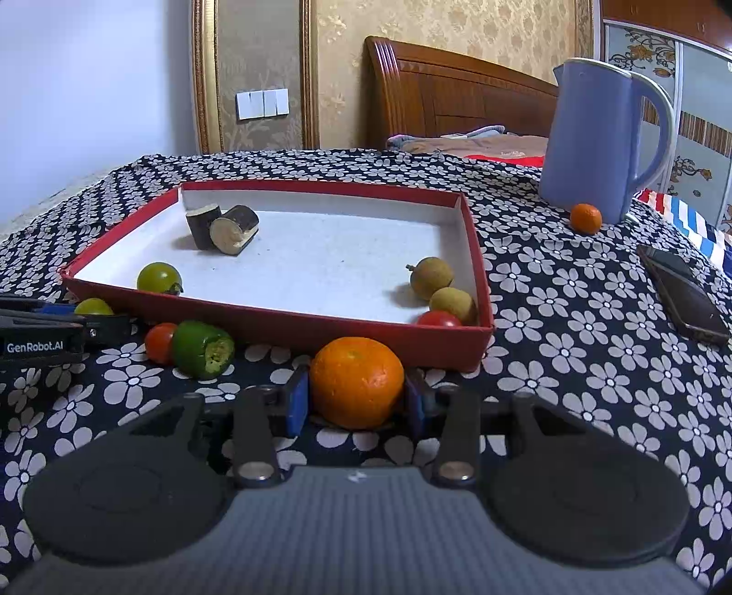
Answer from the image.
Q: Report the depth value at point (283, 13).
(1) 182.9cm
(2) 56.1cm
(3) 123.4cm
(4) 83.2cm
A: (4) 83.2cm
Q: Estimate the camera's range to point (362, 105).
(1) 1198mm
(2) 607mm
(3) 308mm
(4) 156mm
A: (1) 1198mm
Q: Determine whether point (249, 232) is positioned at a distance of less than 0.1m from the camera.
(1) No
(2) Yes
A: (1) No
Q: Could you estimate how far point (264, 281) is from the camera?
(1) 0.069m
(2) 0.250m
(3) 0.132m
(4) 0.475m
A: (2) 0.250m
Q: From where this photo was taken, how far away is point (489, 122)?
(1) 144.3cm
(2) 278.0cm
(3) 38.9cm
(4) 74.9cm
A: (1) 144.3cm
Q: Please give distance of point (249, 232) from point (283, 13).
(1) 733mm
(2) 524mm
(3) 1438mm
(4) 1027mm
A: (4) 1027mm
